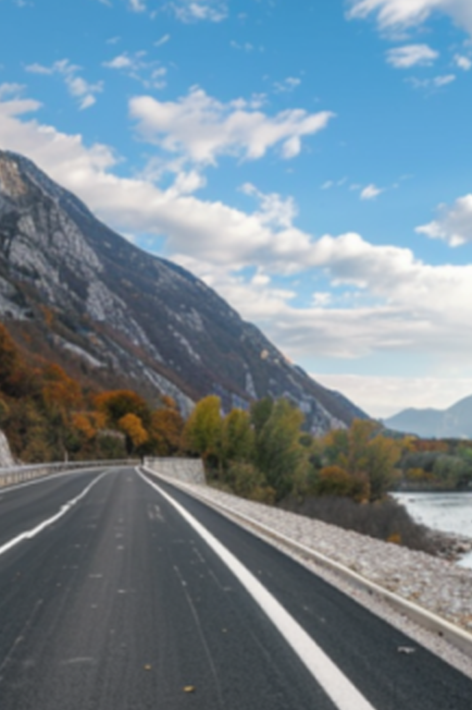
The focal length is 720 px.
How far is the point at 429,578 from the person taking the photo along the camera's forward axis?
1028 cm

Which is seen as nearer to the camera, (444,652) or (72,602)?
(444,652)

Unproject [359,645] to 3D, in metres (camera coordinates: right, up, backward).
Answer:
(1.04, -2.48, -5.73)

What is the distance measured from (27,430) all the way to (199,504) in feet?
145

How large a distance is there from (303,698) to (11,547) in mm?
8122

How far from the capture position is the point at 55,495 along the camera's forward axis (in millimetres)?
26562

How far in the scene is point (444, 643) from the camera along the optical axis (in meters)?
5.98

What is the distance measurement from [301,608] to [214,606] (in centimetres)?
90

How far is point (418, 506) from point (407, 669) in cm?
6963

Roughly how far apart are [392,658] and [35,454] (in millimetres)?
63376

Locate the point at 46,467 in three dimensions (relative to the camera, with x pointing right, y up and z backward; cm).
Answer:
(-1365, -883, -5495)

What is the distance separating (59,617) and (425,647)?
11.0ft

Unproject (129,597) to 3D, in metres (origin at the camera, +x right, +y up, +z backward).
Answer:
(-1.14, -2.62, -7.53)

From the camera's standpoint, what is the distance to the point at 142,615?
22.0 feet

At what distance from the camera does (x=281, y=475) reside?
58407mm

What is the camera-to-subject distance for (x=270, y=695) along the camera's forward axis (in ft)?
14.3

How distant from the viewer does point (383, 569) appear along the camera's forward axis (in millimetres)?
10739

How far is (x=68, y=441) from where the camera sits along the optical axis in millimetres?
78423

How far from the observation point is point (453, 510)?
6345 centimetres
